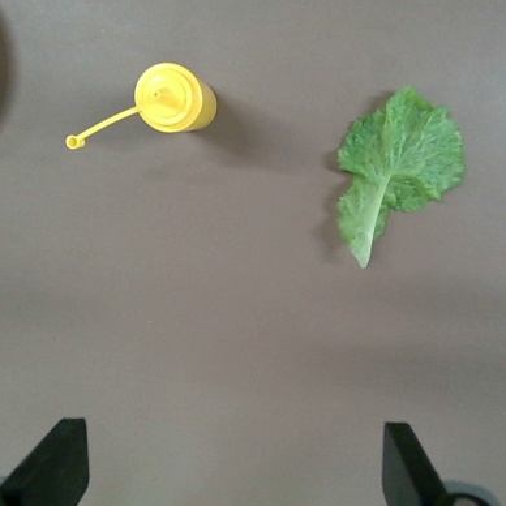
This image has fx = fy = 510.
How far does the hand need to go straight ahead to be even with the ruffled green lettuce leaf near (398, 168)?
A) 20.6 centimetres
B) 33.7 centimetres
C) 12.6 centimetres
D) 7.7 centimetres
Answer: B
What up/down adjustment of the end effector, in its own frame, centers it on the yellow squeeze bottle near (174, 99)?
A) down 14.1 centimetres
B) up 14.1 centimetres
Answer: B
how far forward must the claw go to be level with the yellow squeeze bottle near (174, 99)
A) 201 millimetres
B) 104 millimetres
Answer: A
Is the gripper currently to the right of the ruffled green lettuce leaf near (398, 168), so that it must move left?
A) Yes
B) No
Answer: B
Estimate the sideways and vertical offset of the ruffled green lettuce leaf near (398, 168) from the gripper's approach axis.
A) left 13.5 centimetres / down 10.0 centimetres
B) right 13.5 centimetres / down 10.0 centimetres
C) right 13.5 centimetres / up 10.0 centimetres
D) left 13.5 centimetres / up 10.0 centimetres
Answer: C
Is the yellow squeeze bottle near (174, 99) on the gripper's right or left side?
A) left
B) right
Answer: A
